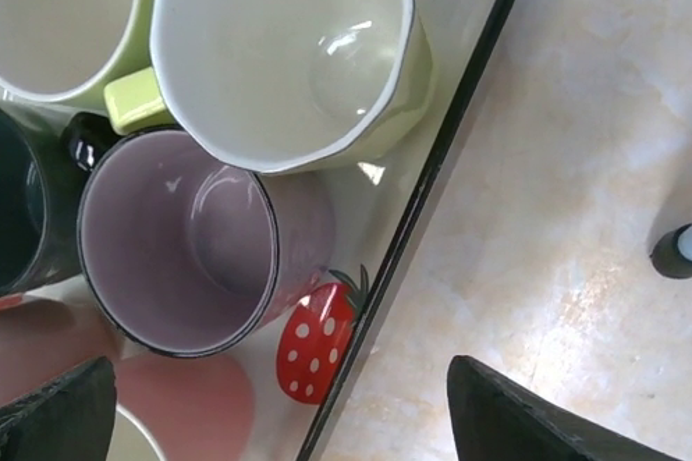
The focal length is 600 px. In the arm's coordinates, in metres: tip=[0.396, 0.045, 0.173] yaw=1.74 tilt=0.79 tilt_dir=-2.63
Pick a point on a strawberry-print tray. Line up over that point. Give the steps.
Strawberry-print tray: pixel (372, 206)
Where the gripper would land: (386, 291)
Offset right in the image ≈ -0.008 m
Offset up in the image ≈ 0.040 m
Image right, in the arm's axes = (cos(yaw), sin(yaw)) = (cos(1.74), sin(1.74)) = (-0.168, 0.986)
Image up, in the arm's axes = (-sin(yaw), cos(yaw)) = (-0.986, -0.168)
Move = offset right × image right + offset up × image up = -0.008 × (-0.168, 0.986) + 0.040 × (-0.986, -0.168) = (-0.038, -0.015) m
Goal = tip + move = (0.396, 0.045) + (-0.038, -0.015) = (0.358, 0.030) m
Length of the move = √((-0.038)² + (-0.015)²) = 0.041 m
Lined up before the move (within 0.02 m)? 0.041 ≥ 0.02, so no
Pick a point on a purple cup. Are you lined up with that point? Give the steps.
Purple cup: pixel (187, 241)
Where the gripper would land: (386, 291)
Offset right in the image ≈ -0.101 m
Offset up in the image ≈ 0.021 m
Image right, in the arm's axes = (cos(yaw), sin(yaw)) = (cos(1.74), sin(1.74)) = (-0.168, 0.986)
Image up, in the arm's axes = (-sin(yaw), cos(yaw)) = (-0.986, -0.168)
Move = offset right × image right + offset up × image up = -0.101 × (-0.168, 0.986) + 0.021 × (-0.986, -0.168) = (-0.004, -0.103) m
Goal = tip + move = (0.396, 0.045) + (-0.004, -0.103) = (0.392, -0.058) m
Length of the move = √((-0.004)² + (-0.103)²) = 0.103 m
Lined up (within 0.02 m)? 0.103 ≥ 0.02, so no
